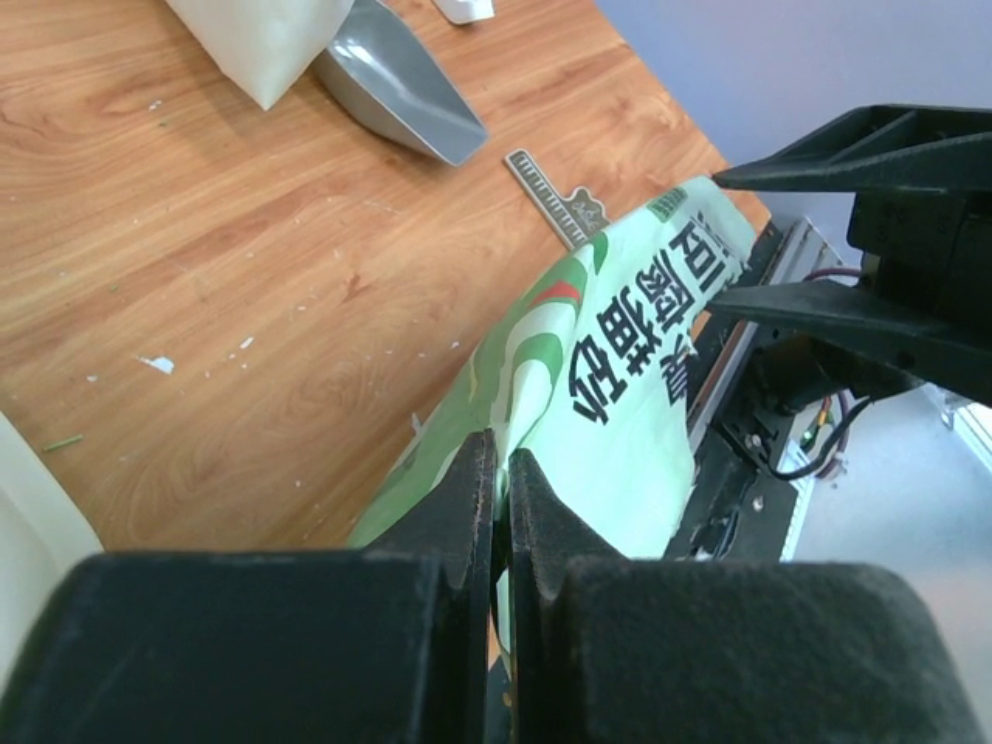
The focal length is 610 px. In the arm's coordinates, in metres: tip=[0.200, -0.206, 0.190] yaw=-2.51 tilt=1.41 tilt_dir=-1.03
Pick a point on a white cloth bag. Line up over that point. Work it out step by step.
White cloth bag: at (264, 42)
Spot straight below the gripper: (502, 452)
Error right in the picture ≈ -0.088 m
Error up in the picture ≈ 0.225 m
Picture right, in the arm's axes = (cos(yaw), sin(yaw)) = (cos(-2.51), sin(-2.51)) = (-0.807, -0.590)
Picture up, in the arm's axes = (-sin(yaw), cos(yaw)) = (0.590, -0.807)
Move = error right × picture right + error up × picture up = -0.088 × (-0.807, -0.590) + 0.225 × (0.590, -0.807) = (0.204, -0.130) m
New position = tip + move = (0.200, -0.206) + (0.204, -0.130) = (0.404, -0.336) m
Length of the move = √(0.204² + (-0.130)²) = 0.242 m
Lined up to begin with (within 0.02 m)? 0.242 ≥ 0.02, so no
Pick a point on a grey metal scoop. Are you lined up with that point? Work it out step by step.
Grey metal scoop: at (377, 68)
Spot straight below the gripper: (502, 452)
Error right in the picture ≈ -0.022 m
Error up in the picture ≈ 0.347 m
Picture right, in the arm's axes = (cos(yaw), sin(yaw)) = (cos(-2.51), sin(-2.51)) = (-0.807, -0.590)
Picture up, in the arm's axes = (-sin(yaw), cos(yaw)) = (0.590, -0.807)
Move = error right × picture right + error up × picture up = -0.022 × (-0.807, -0.590) + 0.347 × (0.590, -0.807) = (0.222, -0.267) m
New position = tip + move = (0.200, -0.206) + (0.222, -0.267) = (0.422, -0.473) m
Length of the move = √(0.222² + (-0.267)²) = 0.347 m
Lined up (within 0.02 m)? 0.347 ≥ 0.02, so no
